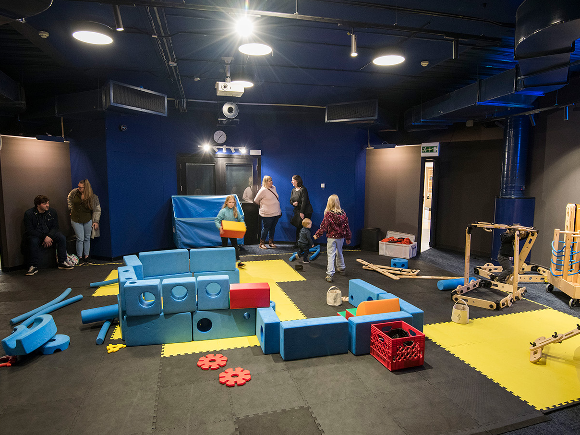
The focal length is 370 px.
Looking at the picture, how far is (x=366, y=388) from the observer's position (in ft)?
12.0

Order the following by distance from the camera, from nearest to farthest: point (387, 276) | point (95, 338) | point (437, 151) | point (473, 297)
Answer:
point (95, 338) < point (473, 297) < point (387, 276) < point (437, 151)

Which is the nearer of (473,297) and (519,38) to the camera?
(519,38)

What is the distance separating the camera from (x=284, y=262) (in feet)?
29.1

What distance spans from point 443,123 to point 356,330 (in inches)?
281

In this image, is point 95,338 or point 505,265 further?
point 505,265

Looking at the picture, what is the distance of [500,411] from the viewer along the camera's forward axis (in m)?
3.34

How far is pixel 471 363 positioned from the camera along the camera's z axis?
4.22 metres

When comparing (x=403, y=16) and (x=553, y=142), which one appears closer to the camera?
(x=403, y=16)

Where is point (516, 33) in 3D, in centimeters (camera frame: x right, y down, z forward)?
(265, -214, 439)

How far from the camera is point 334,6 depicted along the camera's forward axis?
4.91 metres

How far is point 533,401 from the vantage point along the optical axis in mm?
3498

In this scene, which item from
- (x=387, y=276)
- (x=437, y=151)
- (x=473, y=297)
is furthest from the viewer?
(x=437, y=151)

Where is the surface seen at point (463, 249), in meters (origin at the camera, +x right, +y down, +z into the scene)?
(4.94, 0.94, 10.55)

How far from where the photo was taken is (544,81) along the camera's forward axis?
5.37 m

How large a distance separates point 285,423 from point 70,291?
5.02 meters

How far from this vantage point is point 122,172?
9080 mm

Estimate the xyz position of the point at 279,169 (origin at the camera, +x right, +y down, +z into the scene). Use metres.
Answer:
(-0.31, -1.39, 10.90)

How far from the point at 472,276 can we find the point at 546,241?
1.89 meters

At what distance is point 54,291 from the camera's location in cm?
668

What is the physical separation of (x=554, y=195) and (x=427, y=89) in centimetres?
368

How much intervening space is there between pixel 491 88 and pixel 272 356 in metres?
5.94

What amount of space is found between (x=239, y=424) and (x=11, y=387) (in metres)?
2.46
